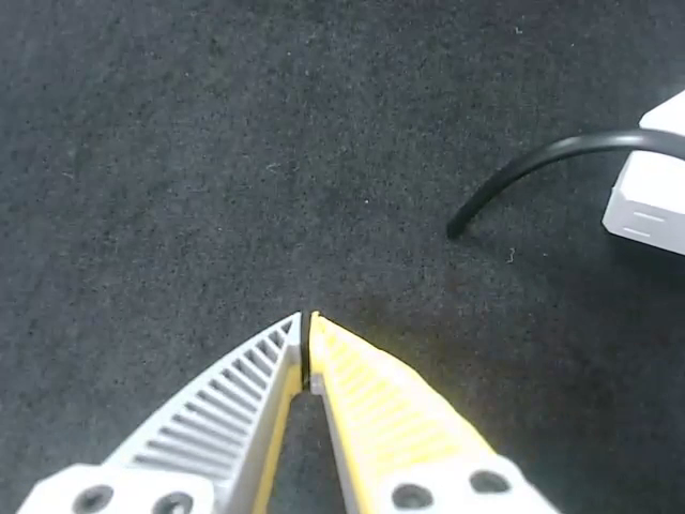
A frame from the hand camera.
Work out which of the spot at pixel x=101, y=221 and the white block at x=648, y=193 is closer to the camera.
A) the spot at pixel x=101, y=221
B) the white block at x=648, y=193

B

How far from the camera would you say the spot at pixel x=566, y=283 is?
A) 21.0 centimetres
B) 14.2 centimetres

B

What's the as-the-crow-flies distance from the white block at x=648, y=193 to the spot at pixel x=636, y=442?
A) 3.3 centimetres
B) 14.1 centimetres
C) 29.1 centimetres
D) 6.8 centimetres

D

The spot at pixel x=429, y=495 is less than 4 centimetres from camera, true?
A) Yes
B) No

B

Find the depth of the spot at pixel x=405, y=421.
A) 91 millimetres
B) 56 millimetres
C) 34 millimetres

A

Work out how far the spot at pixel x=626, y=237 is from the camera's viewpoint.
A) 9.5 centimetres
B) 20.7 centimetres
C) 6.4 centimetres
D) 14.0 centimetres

D

